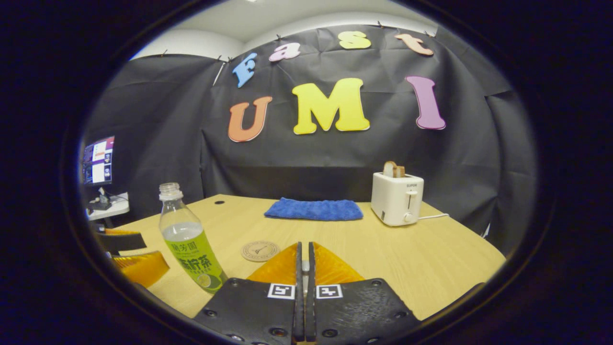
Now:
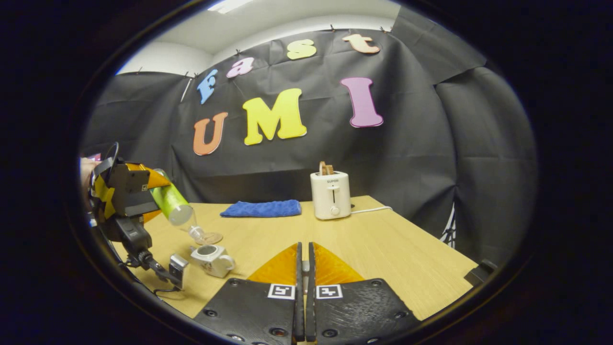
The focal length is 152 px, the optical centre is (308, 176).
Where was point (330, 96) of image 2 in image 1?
[394, 91]
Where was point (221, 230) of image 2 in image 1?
[269, 235]
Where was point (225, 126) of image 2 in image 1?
[269, 112]
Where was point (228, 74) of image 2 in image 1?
[270, 58]
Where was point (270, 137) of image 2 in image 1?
[326, 127]
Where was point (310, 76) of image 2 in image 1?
[368, 68]
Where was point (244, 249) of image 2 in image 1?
hidden
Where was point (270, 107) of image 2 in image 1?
[326, 95]
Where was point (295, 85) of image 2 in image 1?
[353, 74]
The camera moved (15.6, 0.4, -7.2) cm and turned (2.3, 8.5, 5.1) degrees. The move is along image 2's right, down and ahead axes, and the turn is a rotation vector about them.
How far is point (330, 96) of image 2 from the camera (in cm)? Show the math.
Same point in image 1: (394, 91)
Lens distortion: too large to triangulate
Depth by eye ≈ 63.8 cm
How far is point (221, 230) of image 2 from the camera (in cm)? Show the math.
Same point in image 1: (269, 235)
Lens distortion: too large to triangulate
Depth by eye ≈ 41.2 cm
